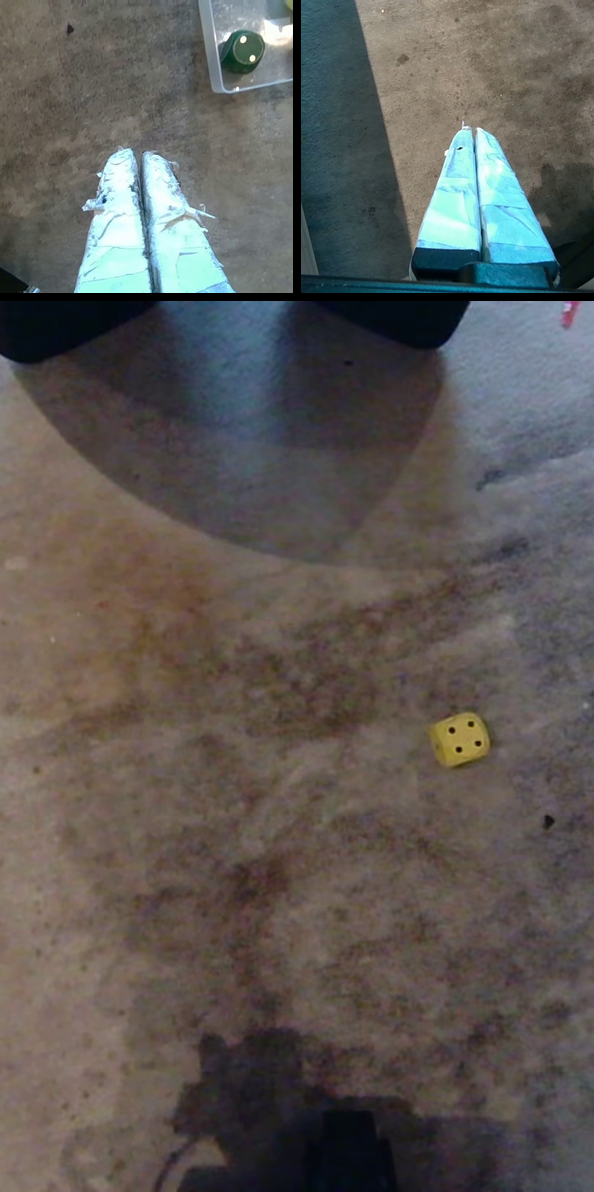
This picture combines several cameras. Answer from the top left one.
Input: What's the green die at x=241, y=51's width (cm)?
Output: About 5.8 cm.
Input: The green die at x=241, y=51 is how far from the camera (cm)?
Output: About 46.6 cm.
